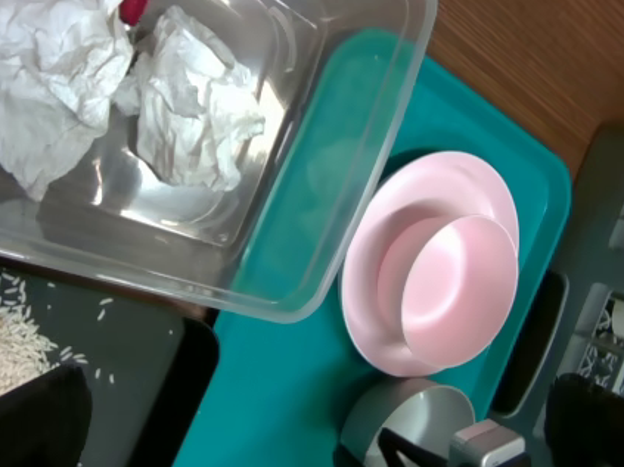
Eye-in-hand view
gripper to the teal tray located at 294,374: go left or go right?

Left.

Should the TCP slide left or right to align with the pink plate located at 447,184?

Right.

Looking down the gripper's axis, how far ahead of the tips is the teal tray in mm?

About 201 millimeters.

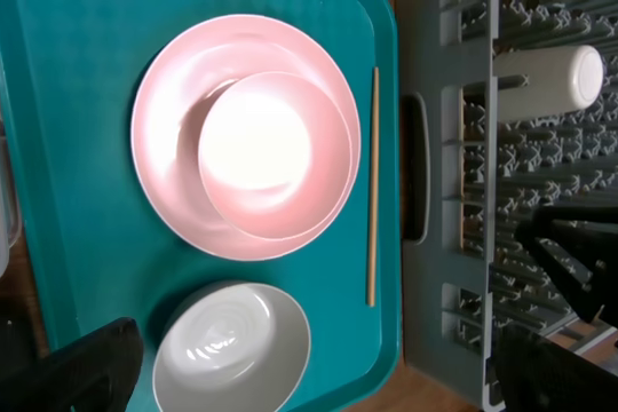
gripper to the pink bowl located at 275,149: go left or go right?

Left.

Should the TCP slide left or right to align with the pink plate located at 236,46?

Left.

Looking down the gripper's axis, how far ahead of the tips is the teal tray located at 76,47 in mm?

About 188 millimeters.

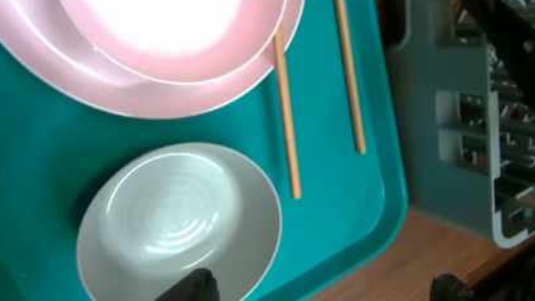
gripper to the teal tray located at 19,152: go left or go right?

Left.

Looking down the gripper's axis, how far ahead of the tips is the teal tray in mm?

About 138 millimeters.

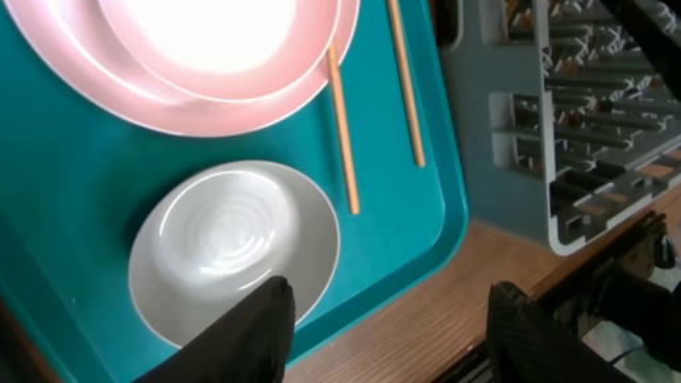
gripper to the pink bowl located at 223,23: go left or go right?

Left.

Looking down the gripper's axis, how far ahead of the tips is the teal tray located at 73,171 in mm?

About 135 millimeters.

